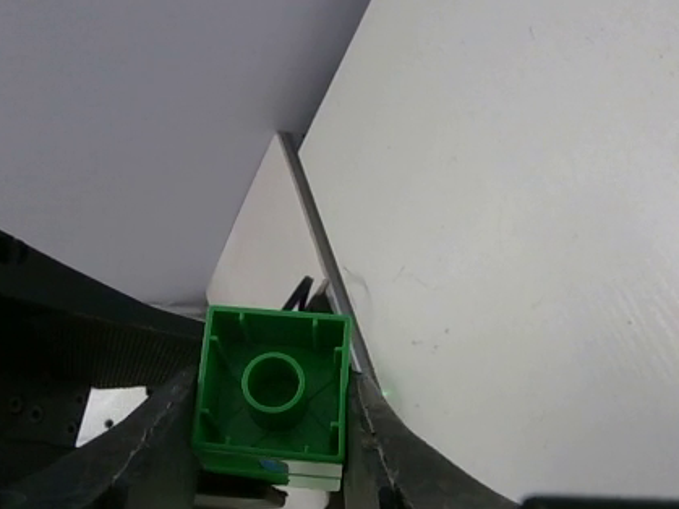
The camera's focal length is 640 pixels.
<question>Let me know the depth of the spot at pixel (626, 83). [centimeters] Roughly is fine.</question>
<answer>~31cm.</answer>
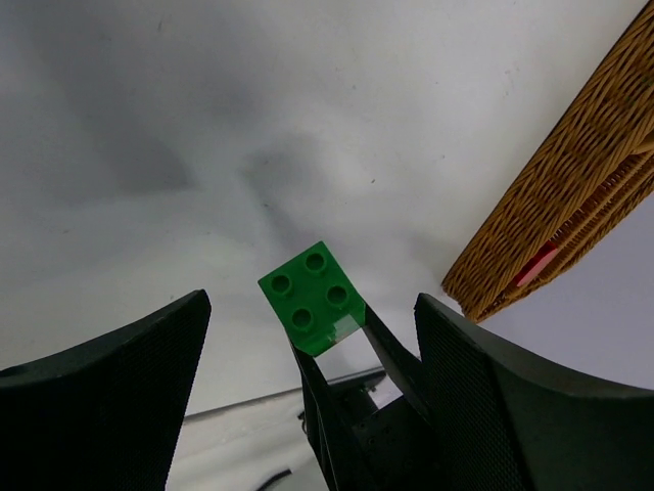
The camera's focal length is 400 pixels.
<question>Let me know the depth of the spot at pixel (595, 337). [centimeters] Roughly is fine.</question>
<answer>~69cm.</answer>
